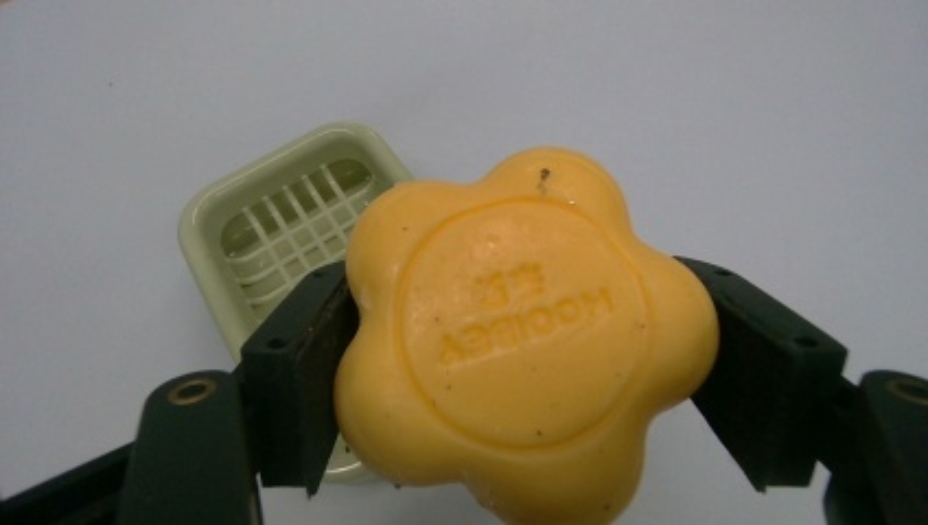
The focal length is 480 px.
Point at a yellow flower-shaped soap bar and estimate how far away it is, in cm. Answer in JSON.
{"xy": [537, 337], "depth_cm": 6.4}
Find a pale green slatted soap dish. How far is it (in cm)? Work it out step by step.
Location: (268, 222)
Endpoints: (201, 295), (367, 129)
Size in the image = √((367 - 201)² + (295 - 129)²) = 235 px
Physical size ≈ 8.6 cm
Depth = focal length × physical size / size in the image = 480 × 8.6 / 235 = 17.6 cm
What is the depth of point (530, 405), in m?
0.063
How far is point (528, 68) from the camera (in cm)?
24.1
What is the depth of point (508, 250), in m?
0.066
